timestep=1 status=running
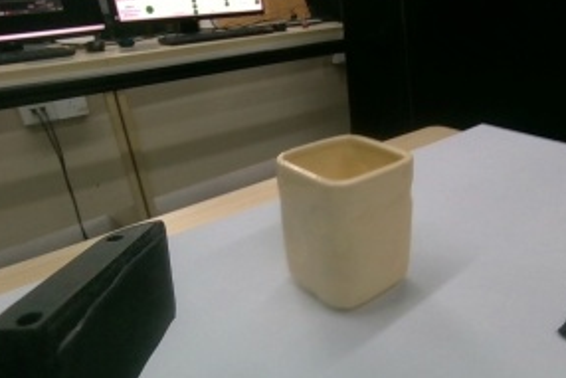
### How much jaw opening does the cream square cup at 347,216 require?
It's about 0.098 metres across.

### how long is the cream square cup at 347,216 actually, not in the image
0.140 metres, roughly.

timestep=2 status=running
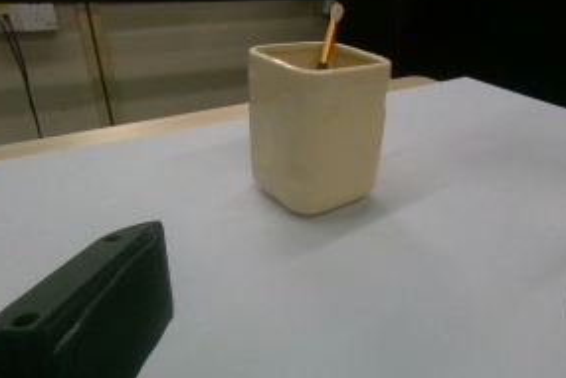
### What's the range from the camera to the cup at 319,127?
Roughly 0.275 metres.

